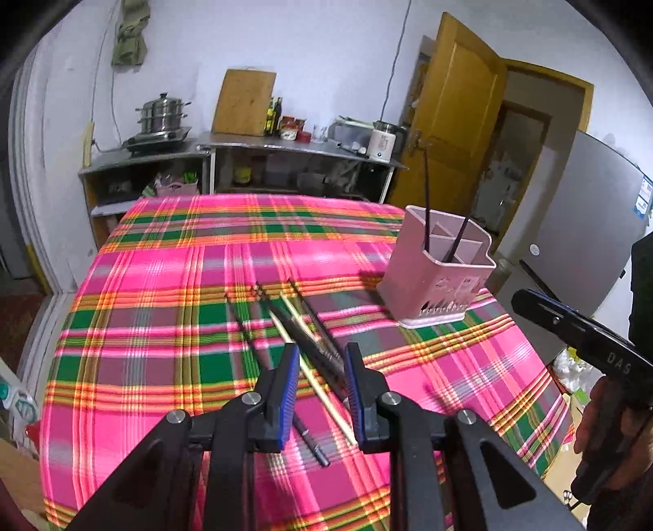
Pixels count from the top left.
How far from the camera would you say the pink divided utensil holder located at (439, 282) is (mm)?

295 mm

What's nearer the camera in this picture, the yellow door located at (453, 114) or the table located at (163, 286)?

The table

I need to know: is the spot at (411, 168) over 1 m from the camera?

Yes

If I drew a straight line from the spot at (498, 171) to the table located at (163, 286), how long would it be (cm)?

422.3 cm

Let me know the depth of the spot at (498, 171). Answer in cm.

283.9 cm

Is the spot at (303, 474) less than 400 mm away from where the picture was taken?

Yes

